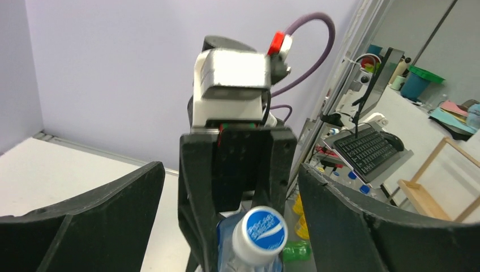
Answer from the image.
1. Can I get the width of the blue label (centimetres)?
2.4
